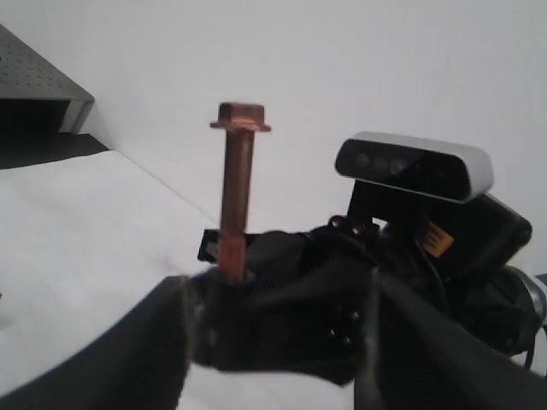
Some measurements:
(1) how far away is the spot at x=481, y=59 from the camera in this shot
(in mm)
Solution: Roughly 594 mm.
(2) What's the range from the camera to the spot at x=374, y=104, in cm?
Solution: Roughly 65.0 cm.
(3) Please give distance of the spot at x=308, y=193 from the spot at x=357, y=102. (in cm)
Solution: Roughly 17.0 cm.
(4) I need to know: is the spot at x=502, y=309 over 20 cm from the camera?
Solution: Yes.
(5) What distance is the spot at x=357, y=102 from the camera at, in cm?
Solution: Roughly 65.7 cm.
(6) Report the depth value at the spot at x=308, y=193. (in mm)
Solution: Roughly 715 mm.
